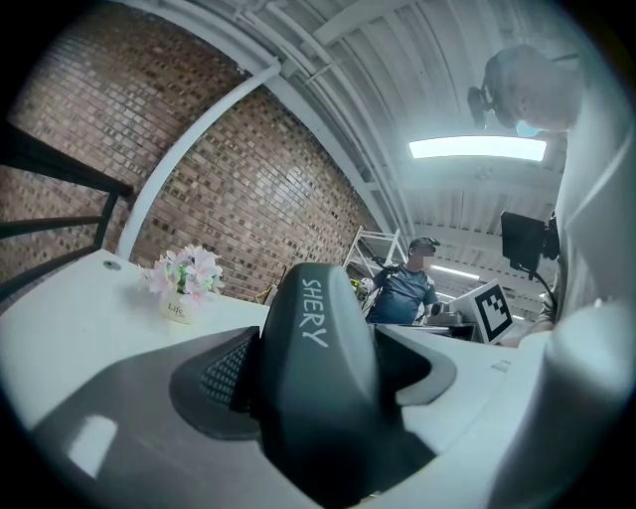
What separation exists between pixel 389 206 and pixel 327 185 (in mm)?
1232

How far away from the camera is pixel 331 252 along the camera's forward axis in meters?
1.925

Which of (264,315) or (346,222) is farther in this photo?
(346,222)

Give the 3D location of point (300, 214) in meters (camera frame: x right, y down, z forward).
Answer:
(-0.178, -0.407, 1.503)

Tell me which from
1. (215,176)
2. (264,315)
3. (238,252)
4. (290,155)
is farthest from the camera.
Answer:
(290,155)

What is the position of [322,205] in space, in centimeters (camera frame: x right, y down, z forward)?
(5.2, -55.8, 167.1)

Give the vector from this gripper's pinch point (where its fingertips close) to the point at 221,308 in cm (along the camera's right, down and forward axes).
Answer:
(-37.0, 15.2, 37.6)

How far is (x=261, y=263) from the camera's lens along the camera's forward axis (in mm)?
1325

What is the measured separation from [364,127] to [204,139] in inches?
61.83

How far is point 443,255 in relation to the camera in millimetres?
3573

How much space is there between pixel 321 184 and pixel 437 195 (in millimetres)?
2036

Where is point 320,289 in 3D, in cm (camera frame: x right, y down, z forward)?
(0.2, 2.5, 10.3)

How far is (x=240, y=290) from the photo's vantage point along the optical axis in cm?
123.6

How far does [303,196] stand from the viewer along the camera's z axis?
4.852 feet

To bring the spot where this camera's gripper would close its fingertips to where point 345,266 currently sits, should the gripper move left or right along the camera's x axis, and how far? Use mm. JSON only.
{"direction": "right", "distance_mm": 376}

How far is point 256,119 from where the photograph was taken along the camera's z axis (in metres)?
0.989

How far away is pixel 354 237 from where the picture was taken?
86.99 inches

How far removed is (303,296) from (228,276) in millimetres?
1287

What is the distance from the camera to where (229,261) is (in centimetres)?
112.3

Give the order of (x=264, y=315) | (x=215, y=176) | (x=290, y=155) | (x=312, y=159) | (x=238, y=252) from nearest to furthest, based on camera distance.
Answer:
1. (x=264, y=315)
2. (x=215, y=176)
3. (x=238, y=252)
4. (x=290, y=155)
5. (x=312, y=159)

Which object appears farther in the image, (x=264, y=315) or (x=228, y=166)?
(x=228, y=166)

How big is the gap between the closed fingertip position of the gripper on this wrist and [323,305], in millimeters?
25

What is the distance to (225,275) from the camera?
1.119 metres

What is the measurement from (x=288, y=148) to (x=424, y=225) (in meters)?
3.088

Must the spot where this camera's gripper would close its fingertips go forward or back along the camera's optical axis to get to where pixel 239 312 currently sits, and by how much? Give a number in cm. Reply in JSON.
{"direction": "forward", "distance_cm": 43.1}

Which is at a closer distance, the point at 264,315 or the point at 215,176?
the point at 264,315

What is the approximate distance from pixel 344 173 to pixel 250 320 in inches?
75.45
